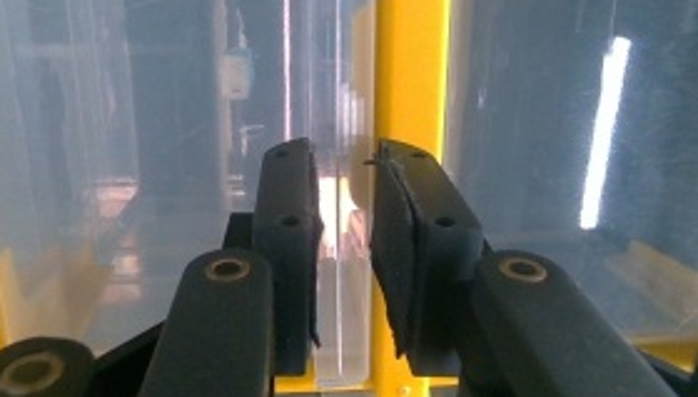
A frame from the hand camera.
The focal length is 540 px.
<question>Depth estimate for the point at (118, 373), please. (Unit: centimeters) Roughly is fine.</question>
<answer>6 centimeters</answer>
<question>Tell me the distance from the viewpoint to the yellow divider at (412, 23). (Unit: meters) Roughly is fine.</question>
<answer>0.09 meters</answer>
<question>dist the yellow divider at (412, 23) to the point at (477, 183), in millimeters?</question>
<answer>98 millimeters</answer>
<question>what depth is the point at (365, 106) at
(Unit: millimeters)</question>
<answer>99 millimeters</answer>
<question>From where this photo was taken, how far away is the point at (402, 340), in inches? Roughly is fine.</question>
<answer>3 inches</answer>
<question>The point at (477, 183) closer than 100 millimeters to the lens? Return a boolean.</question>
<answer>false</answer>
